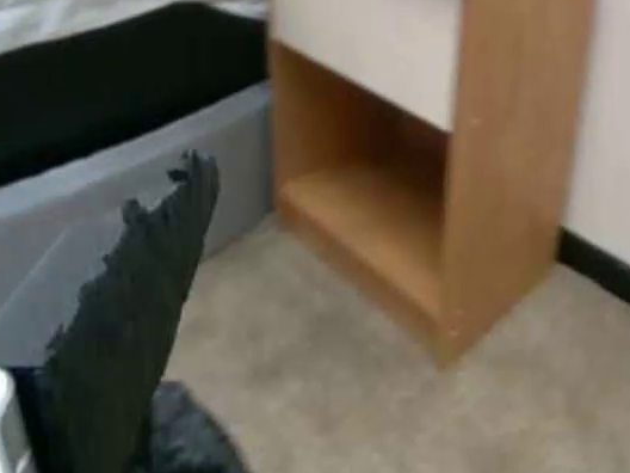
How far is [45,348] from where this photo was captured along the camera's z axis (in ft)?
0.256

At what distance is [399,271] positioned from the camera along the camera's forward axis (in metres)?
0.869

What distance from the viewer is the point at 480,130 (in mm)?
716

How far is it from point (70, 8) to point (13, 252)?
0.241 meters

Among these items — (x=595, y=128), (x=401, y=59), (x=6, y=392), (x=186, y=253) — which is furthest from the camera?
(x=595, y=128)

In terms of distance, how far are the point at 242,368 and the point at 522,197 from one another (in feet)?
1.437

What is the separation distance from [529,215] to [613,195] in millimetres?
150

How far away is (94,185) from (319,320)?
34.0 centimetres

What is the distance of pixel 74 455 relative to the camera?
81mm

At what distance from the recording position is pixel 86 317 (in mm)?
84

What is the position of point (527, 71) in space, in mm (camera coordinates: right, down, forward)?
(288, -168, 746)

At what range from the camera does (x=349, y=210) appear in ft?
3.209

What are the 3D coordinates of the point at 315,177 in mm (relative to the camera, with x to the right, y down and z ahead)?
(4, -80, 1048)

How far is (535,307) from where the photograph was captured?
899mm

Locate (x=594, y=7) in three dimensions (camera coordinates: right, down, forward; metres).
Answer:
(0.425, -0.261, 0.816)

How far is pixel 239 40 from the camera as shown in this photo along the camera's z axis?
0.974 meters

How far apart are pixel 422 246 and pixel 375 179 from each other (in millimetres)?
171

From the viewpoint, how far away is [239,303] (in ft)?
3.049

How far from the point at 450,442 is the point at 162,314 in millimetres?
688

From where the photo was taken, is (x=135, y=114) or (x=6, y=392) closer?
(x=6, y=392)

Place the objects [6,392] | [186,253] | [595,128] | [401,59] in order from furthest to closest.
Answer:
[595,128] → [401,59] → [186,253] → [6,392]

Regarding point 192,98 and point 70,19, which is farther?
point 192,98

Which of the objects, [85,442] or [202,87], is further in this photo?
[202,87]
